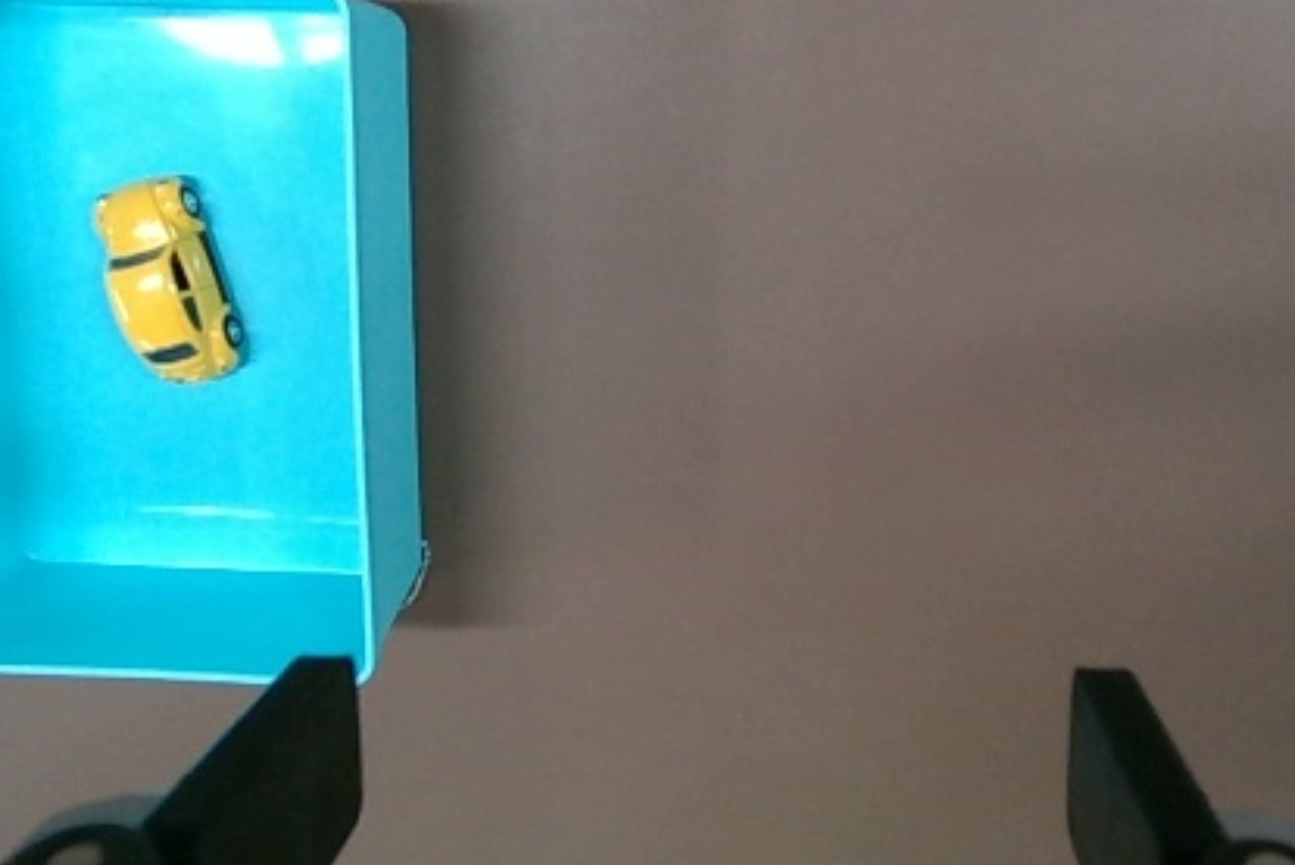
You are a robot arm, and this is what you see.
<question>If the photo were flipped vertically, which side would the car be on, right or left?</question>
<answer>left</answer>
<question>Sliding the bin at x=382, y=301 straight sideways out of the frame, which way is the longer trip, right or left?</question>
<answer>right</answer>
<question>To centre the bin at x=382, y=301 by extending the frame, which side should I extend, left or right?</question>
<answer>left</answer>
